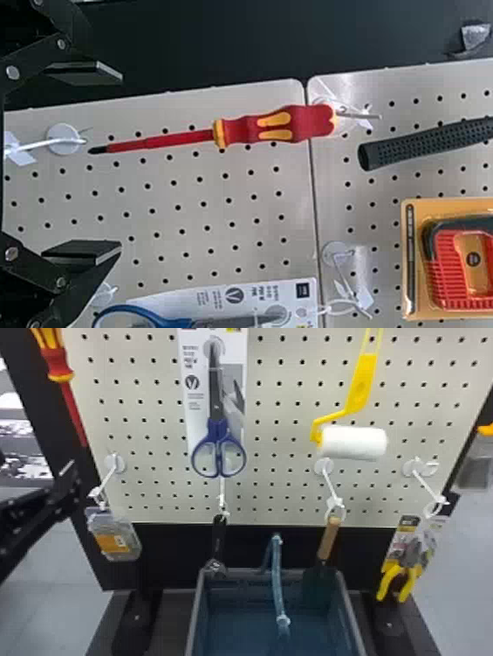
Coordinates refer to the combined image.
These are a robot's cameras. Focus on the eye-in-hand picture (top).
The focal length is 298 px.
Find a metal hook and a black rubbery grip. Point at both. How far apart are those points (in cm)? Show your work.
Metal hook: at (373, 118), depth ≈ 23.8 cm
Black rubbery grip: at (434, 139), depth ≈ 26.1 cm
Difference across the image ≈ 6.7 cm
Depth difference = 26.1 - 23.8 = 2.3 cm
Total distance = √(difference across the image² + depth difference²) = √(6.7² + 2.3²) = 7.1 cm
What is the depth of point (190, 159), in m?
0.33
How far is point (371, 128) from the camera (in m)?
0.34
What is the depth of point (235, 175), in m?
0.34
